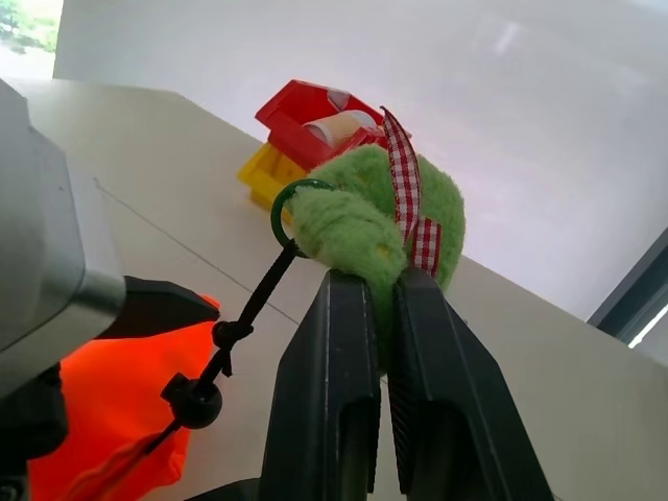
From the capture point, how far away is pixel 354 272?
0.08 metres

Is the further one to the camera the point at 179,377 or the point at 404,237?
the point at 179,377

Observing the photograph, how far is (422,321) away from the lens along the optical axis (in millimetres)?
70

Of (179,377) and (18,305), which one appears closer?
(18,305)

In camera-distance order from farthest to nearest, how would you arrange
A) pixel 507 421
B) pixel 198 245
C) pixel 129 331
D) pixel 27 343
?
pixel 198 245 → pixel 129 331 → pixel 27 343 → pixel 507 421

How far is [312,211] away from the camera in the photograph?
0.10 m

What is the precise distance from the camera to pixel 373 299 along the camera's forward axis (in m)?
0.08

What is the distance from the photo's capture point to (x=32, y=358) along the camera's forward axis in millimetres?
88

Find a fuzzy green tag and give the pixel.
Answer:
(365, 223)

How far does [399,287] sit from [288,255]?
0.161 ft

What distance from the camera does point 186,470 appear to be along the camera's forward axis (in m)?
0.20

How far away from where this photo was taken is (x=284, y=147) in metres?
0.47

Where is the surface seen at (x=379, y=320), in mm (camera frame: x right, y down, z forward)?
(10, 14, 82)

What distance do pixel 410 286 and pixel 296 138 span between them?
0.41m

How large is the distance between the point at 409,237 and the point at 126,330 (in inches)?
4.52

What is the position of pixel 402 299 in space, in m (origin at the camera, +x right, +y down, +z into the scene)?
(0.013, 0.009, 0.077)

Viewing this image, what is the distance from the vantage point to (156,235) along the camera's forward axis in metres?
0.39

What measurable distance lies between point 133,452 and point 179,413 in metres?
0.03
